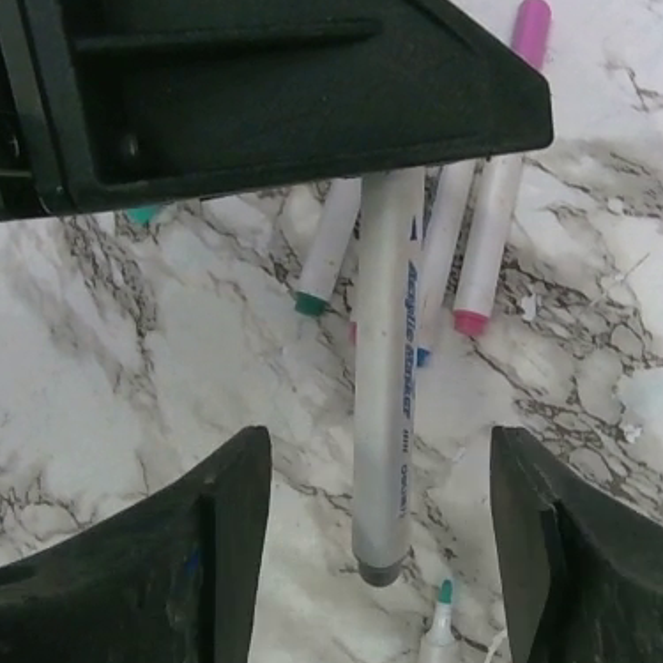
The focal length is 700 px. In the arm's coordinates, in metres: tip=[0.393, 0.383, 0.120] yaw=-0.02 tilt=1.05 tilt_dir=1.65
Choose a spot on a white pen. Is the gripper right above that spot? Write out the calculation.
White pen: pixel (384, 319)
Spot straight below the gripper: (381, 438)
Offset right in the picture: about 0.003 m
Offset up in the picture: about 0.024 m
Picture right, in the arm's axes = (cos(yaw), sin(yaw)) = (cos(-0.02), sin(-0.02)) = (1.000, -0.020)
Picture up, in the arm's axes = (-sin(yaw), cos(yaw)) = (0.020, 1.000)
Move = offset right * picture right + offset up * picture up = 0.003 * (1.000, -0.020) + 0.024 * (0.020, 1.000) = (0.003, 0.024) m
Target = tip + move = (0.393, 0.383) + (0.003, 0.024) = (0.396, 0.407) m
Length of the move = sqrt(0.003^2 + 0.024^2) = 0.024 m
Lined up (within 0.02 m)? 0.024 >= 0.02, so no
